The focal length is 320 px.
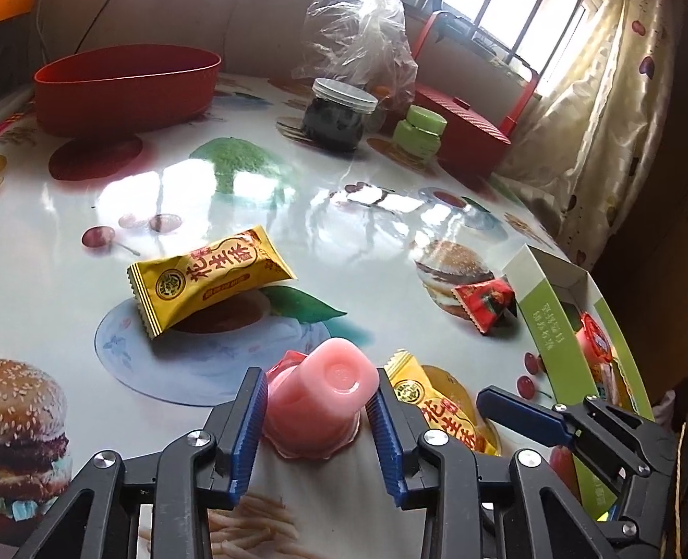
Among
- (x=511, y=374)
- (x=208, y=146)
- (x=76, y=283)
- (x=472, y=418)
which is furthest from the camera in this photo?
(x=208, y=146)

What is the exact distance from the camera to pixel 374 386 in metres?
0.101

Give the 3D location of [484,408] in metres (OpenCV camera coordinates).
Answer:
(0.080, 0.069, 0.155)

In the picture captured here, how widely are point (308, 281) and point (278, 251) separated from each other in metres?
0.026

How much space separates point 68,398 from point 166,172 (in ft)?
0.549

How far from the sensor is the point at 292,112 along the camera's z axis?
35.1cm

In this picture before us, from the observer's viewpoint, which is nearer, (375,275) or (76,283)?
(76,283)

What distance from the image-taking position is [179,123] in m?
0.249

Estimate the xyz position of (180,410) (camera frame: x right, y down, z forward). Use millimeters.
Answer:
(-63, 51, 106)

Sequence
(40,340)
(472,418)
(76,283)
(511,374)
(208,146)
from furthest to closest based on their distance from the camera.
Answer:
(208,146) > (511,374) > (472,418) > (76,283) > (40,340)

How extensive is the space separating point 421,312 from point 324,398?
4.58 inches

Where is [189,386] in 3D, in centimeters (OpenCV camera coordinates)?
(-6.2, 4.3, 11.3)

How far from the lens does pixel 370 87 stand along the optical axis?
0.371 meters

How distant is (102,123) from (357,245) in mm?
239

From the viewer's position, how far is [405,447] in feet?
0.240

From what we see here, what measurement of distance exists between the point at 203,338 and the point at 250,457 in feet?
0.220

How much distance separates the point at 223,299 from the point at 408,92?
40.6 centimetres

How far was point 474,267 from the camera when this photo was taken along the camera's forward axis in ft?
0.848

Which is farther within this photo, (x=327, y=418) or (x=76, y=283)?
(x=76, y=283)

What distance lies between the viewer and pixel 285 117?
33.5 centimetres

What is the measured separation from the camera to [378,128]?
40.9 cm

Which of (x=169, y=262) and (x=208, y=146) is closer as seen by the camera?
(x=169, y=262)

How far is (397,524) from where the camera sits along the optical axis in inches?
4.14
